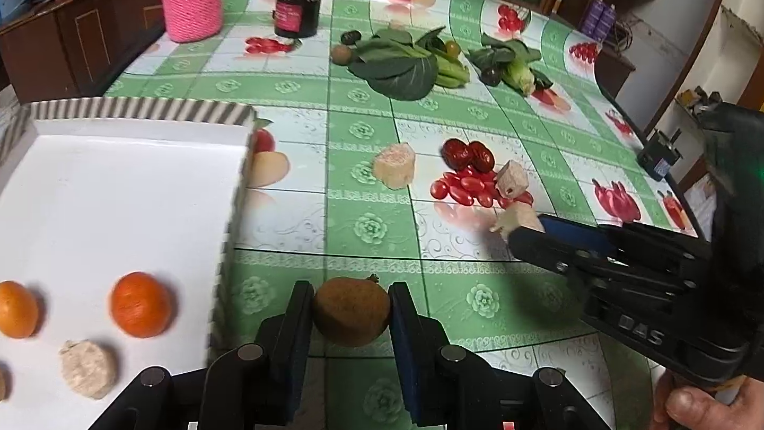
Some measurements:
Query: Judging by the image, how wide do you think the small brown fruit at pixel <348, 307> is?
Result: 2.6 centimetres
Query: Give me the range from the camera to the pale rough fruit at pixel <395, 161>.
Result: 21.8 centimetres
Query: Could you figure out which of the white tray and the small brown fruit at pixel <348, 307> is farther away?
Result: the white tray
Query: From this photo, how wide is the pale rough fruit at pixel <395, 161>?
Result: 2.8 centimetres
Query: What's the length of the vector from the small brown fruit at pixel <348, 307> to the white tray at pixel <89, 192>?
Result: 19.9 centimetres
